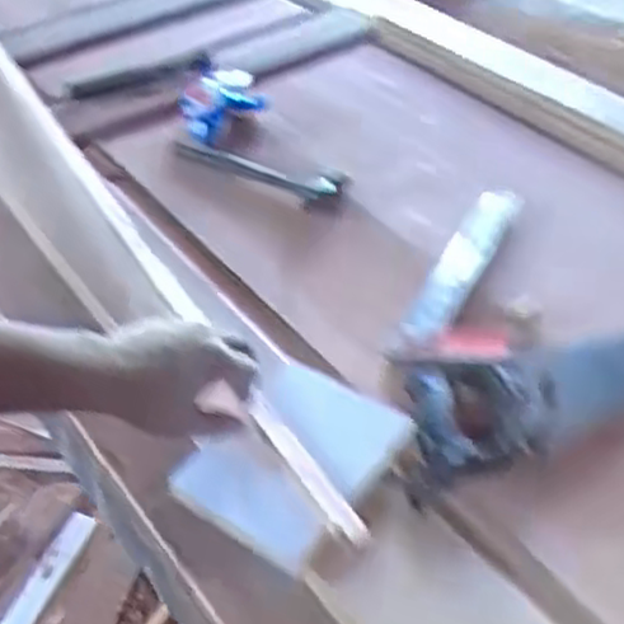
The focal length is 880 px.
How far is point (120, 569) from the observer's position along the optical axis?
1.704m

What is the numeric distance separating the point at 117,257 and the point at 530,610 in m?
0.589

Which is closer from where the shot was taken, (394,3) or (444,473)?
(444,473)

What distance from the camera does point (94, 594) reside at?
1680mm

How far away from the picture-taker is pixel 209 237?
109.4 centimetres

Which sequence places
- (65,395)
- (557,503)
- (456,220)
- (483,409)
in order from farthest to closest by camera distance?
1. (456,220)
2. (483,409)
3. (557,503)
4. (65,395)

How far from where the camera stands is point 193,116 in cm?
128.0

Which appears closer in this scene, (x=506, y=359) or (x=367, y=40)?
(x=506, y=359)

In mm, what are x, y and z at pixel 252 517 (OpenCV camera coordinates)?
(-49, 169, 721)

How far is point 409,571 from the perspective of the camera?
675mm

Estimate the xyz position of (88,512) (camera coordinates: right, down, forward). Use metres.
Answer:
(-0.466, 0.418, 1.828)

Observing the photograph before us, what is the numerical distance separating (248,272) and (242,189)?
0.507 feet

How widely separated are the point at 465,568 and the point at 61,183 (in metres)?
0.737

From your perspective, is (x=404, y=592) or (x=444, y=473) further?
(x=444, y=473)

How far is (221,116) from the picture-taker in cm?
124.6

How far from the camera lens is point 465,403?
2.674 ft

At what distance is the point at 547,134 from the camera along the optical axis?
1.245 meters

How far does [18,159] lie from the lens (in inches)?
47.26

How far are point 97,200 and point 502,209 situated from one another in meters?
0.499

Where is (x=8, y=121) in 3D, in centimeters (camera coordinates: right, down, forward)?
(-44.5, -27.9, 127.5)

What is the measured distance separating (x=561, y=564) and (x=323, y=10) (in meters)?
1.150

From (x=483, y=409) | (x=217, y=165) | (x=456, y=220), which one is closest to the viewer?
(x=483, y=409)

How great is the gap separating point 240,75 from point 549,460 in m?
0.854
